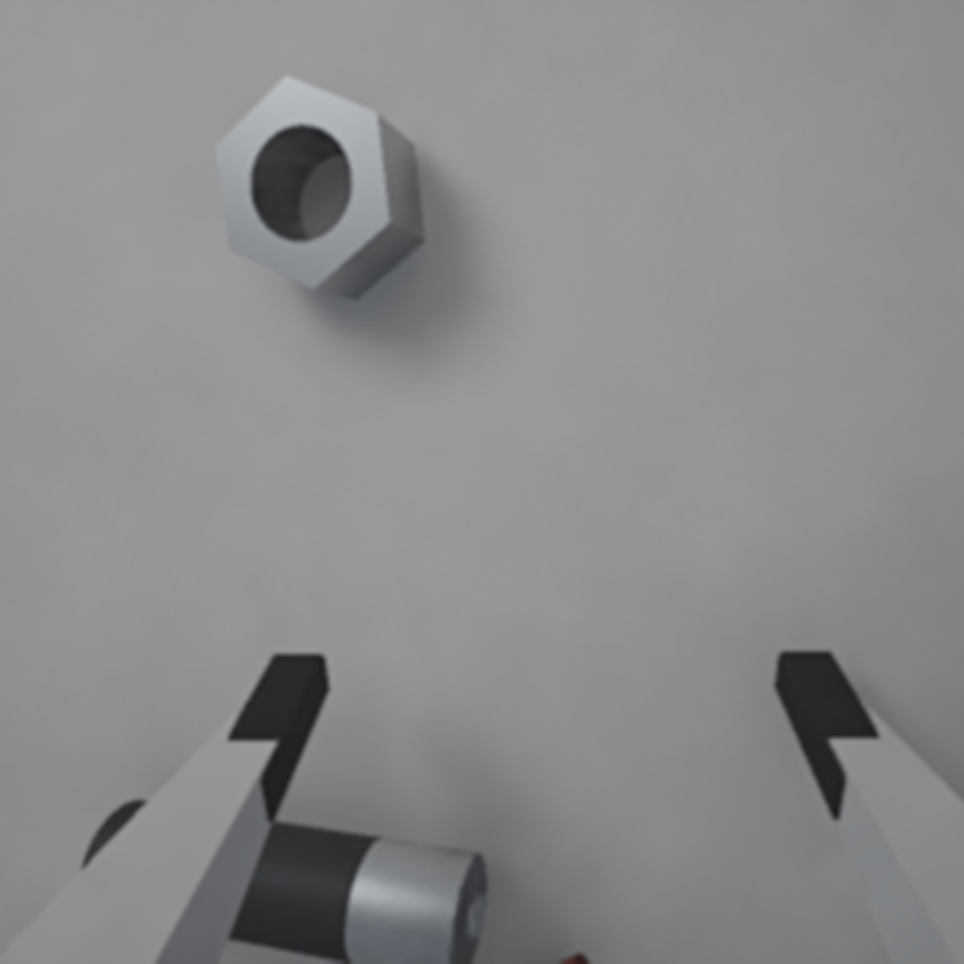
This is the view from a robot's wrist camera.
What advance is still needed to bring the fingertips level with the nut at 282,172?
3.4 cm
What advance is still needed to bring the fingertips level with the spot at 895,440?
1.0 cm
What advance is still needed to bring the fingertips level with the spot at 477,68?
3.8 cm
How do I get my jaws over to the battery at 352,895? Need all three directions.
left: 3.0 cm, down: 3.6 cm, back: 0.7 cm
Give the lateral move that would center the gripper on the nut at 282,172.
left: 4.1 cm
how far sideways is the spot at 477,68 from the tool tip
left: 1.1 cm
